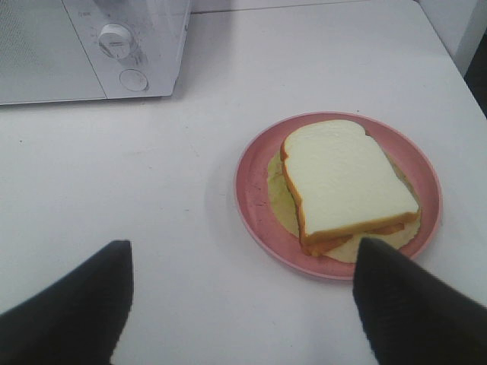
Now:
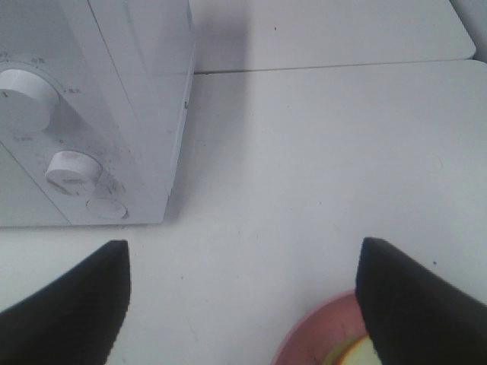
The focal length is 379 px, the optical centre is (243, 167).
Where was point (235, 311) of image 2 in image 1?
[223, 143]
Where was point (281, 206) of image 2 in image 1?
[256, 89]
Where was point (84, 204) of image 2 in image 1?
[118, 76]
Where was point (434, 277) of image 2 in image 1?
on the gripper
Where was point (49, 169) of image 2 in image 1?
[101, 33]
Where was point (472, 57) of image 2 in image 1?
out of view
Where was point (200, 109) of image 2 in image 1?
[196, 35]
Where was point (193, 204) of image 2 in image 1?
[193, 90]
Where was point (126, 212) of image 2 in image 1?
[147, 84]
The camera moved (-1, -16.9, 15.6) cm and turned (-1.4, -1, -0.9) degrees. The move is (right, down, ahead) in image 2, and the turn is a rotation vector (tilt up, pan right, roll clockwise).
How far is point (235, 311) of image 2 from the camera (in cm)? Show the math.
Match in image 1: (223, 143)
Lens distortion: small
Without the rotation = (223, 143) rotated by (1.4, 1, 0.9) degrees = (230, 133)
Shift in y = 133 - 311 = -178 px
Pixels from centre = 133 - 167 = -34 px
Depth = (focal length · move down - pixels from centre · move ahead) / shift = (379 · (-16.9) - (-34) · 15.6) / (-178) = (-6405.1 - (-530.4)) / (-178) = -5874.7 / (-178) = 33.0 cm
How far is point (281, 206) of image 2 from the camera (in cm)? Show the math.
Match in image 1: (256, 89)
Lens distortion: small
Without the rotation = (256, 89) rotated by (1.4, 1, 0.9) degrees = (264, 79)
Shift in y = 79 - 206 = -127 px
Pixels from centre = 79 - 167 = -88 px
Depth = (focal length · move down - pixels from centre · move ahead) / shift = (379 · (-16.9) - (-88) · 15.6) / (-127) = (-6405.1 - (-1372.8)) / (-127) = -5032.3 / (-127) = 39.6 cm
